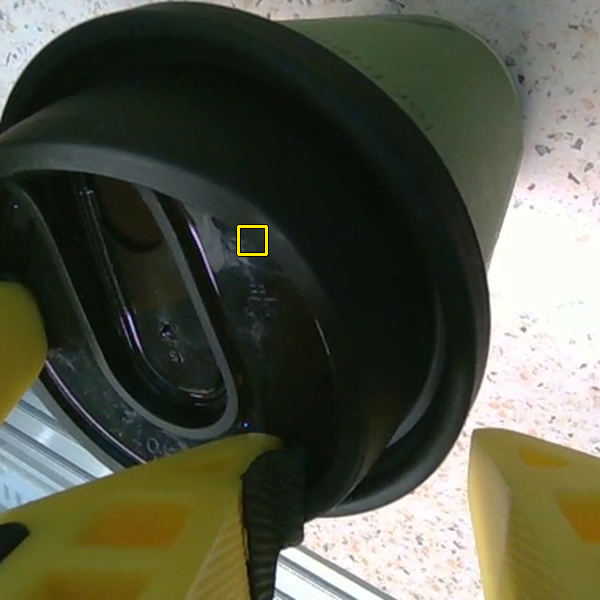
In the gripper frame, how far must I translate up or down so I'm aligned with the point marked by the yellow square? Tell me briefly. Looks like 42 mm up.
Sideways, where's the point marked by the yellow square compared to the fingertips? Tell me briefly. Around 13 mm to the left.
